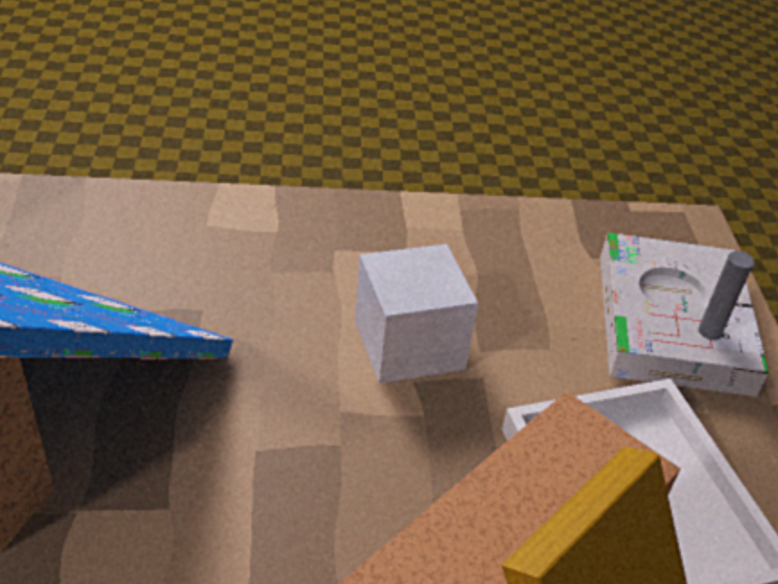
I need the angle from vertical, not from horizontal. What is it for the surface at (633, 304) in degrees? 89
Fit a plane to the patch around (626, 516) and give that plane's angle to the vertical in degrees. 30
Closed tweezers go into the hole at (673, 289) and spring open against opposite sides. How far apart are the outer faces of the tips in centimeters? 3
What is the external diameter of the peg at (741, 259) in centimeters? 1
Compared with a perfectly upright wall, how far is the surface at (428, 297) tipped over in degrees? 90
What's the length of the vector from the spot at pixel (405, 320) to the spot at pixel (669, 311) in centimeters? 14
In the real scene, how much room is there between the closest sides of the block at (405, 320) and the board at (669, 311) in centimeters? 7
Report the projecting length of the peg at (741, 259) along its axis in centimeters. 4
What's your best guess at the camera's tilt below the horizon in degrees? 41
